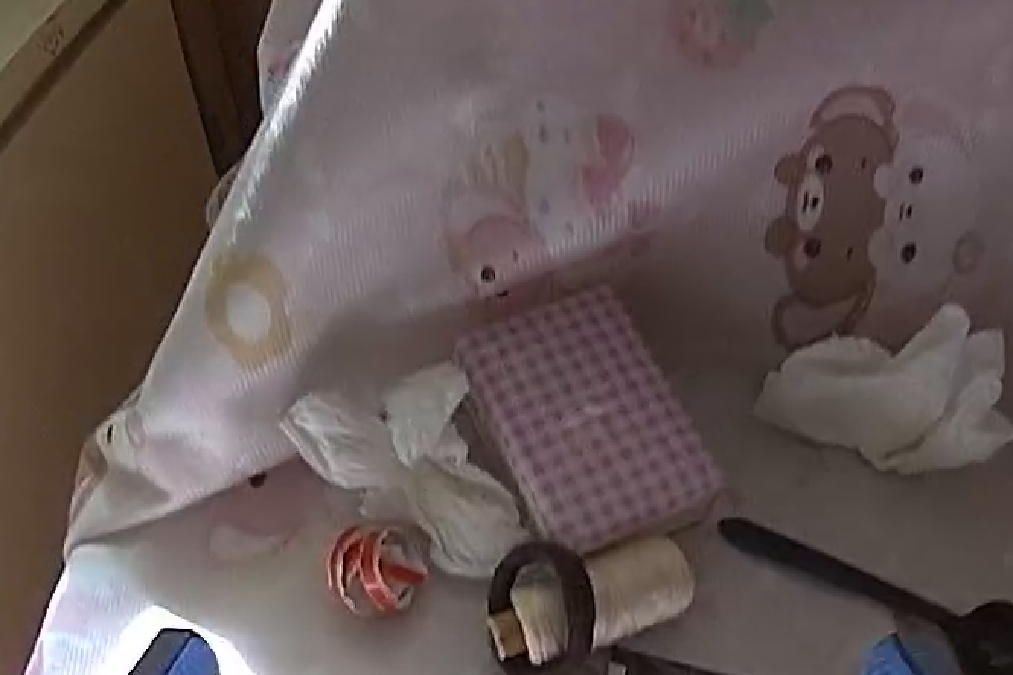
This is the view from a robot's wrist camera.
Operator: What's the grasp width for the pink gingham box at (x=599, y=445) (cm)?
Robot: 5.3 cm
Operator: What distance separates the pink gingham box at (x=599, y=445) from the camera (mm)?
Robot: 258 mm
